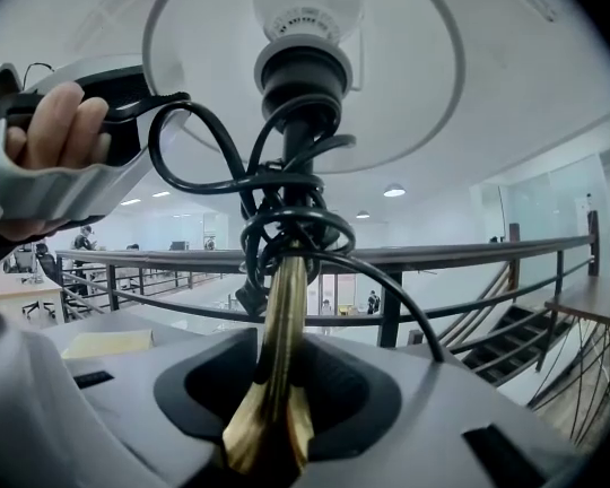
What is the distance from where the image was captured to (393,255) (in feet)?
1.65

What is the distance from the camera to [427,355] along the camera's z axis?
34.5 centimetres

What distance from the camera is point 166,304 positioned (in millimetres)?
585

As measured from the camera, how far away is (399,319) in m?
0.51

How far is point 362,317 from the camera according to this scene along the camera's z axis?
1.784 ft

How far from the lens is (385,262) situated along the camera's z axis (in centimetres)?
50.3

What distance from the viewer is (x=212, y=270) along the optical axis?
0.56m

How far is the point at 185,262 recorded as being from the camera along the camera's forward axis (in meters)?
0.55

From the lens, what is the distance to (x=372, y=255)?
50.8 cm
